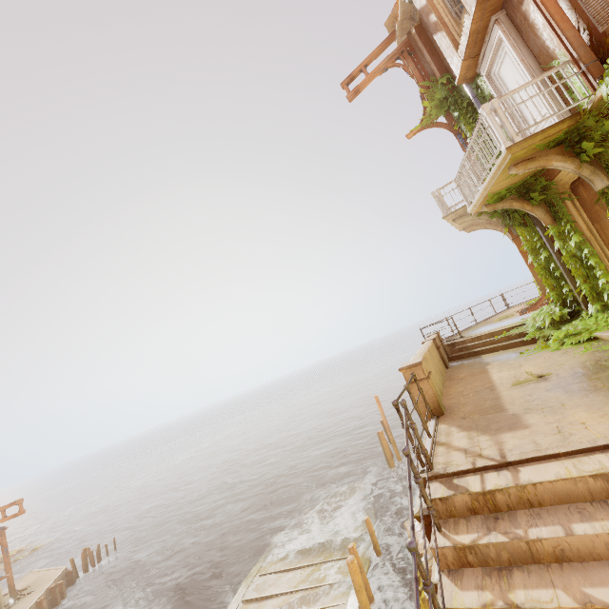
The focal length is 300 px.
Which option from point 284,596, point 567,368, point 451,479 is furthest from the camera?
point 284,596

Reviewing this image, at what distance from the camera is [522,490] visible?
133 inches

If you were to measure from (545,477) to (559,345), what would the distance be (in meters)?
6.37

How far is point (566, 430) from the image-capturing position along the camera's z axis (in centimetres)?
399

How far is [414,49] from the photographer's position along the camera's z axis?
1246 cm

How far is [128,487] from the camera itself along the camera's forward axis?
216 ft

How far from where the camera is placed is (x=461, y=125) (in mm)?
11180

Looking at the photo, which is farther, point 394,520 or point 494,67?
point 394,520

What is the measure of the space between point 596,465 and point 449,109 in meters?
12.5

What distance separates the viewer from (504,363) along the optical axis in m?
8.67

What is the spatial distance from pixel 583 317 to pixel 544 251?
2.25 meters

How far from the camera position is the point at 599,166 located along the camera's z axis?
20.3ft

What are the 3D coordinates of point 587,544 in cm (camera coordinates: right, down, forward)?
(257, 218, 276)

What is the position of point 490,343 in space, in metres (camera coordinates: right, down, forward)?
(6.83, 1.42, 11.19)

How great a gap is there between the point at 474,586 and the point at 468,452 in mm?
1761

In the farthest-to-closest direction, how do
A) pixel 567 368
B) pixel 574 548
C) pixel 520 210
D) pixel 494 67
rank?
pixel 520 210
pixel 494 67
pixel 567 368
pixel 574 548

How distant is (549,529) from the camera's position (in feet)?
9.76

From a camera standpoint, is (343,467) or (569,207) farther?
(343,467)

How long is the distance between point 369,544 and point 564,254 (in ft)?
51.6

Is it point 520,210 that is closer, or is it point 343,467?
point 520,210

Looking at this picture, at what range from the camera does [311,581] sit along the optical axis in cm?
1422

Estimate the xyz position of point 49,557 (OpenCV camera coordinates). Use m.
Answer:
(-32.00, 31.76, 38.28)

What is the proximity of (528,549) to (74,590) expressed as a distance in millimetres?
35994
